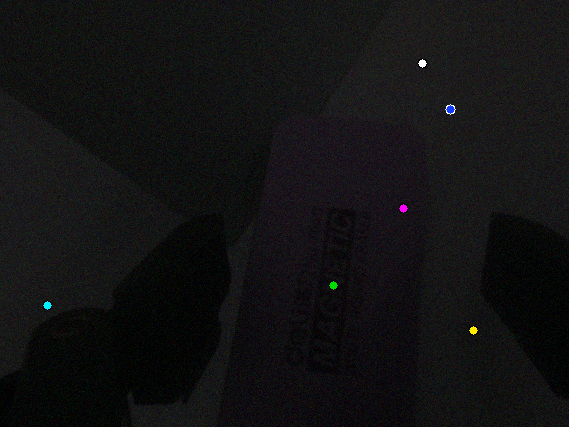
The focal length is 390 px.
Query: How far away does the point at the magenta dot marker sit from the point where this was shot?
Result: approx. 11.5 centimeters
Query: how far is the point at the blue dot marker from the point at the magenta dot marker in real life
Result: approx. 6.6 centimeters
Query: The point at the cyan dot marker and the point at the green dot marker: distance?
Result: approx. 10.8 centimeters
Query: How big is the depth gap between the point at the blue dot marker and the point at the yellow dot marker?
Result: approx. 2.7 centimeters
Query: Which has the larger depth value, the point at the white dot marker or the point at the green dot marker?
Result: the point at the white dot marker
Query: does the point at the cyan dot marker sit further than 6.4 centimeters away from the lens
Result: yep
